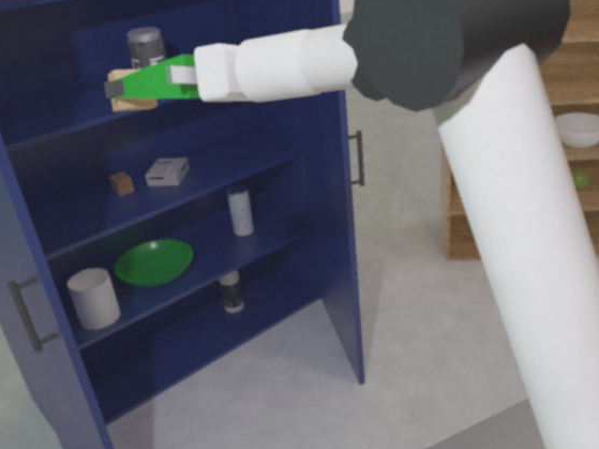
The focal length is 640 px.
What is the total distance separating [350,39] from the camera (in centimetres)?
43.5

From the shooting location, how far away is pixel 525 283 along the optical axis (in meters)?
0.246

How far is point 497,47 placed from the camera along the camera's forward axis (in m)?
0.225

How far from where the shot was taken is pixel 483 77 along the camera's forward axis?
0.758 ft

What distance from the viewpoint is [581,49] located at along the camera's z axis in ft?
5.954

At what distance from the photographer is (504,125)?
0.765ft

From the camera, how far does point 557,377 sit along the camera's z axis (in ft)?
0.825
